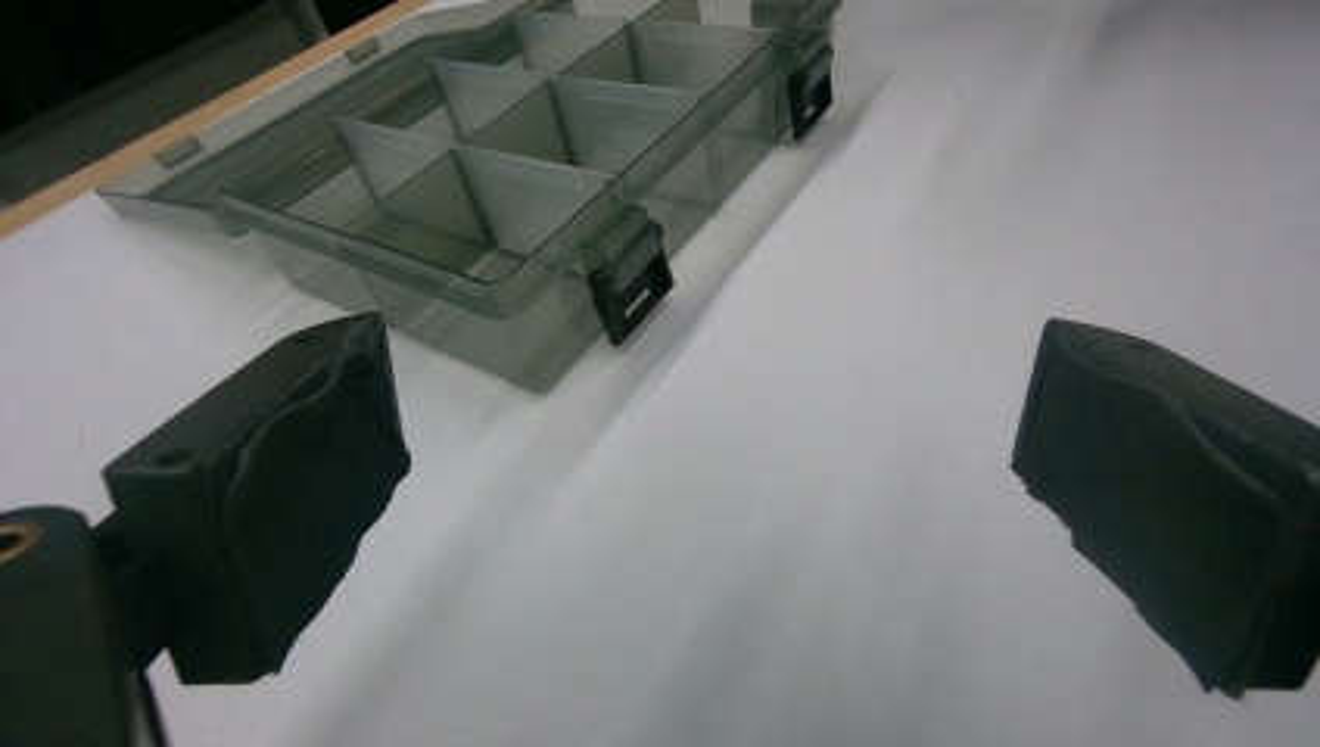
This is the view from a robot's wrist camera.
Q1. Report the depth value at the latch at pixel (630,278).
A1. 18.4 cm.

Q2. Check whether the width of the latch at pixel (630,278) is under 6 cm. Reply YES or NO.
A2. YES.

